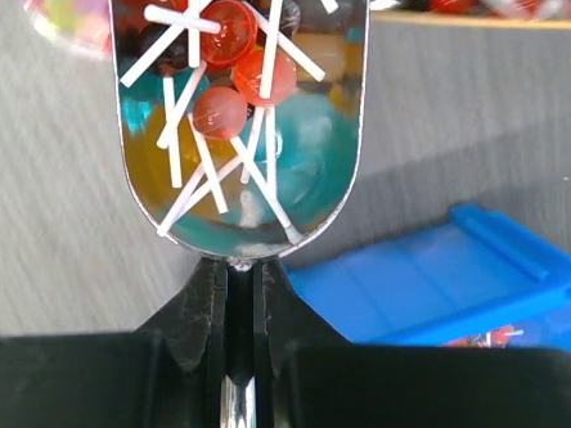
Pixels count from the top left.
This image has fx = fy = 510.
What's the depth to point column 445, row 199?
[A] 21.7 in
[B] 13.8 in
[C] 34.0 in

B

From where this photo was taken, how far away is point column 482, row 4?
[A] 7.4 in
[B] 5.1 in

A

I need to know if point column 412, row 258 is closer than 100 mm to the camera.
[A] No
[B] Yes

A

